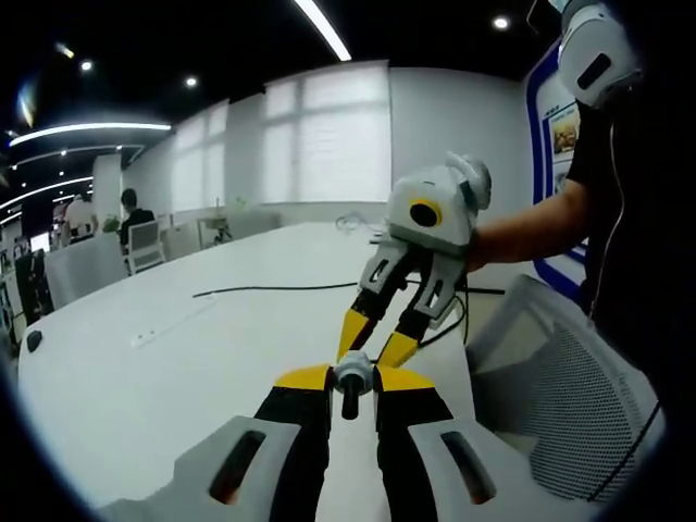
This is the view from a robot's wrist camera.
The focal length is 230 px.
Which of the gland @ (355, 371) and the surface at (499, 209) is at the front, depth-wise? The gland @ (355, 371) is closer to the camera.
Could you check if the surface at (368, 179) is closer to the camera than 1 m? No.
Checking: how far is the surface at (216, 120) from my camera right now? Estimated at 2.78 m.
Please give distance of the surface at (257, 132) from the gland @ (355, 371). ~3.45 m
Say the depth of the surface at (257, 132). Around 2.66 m.
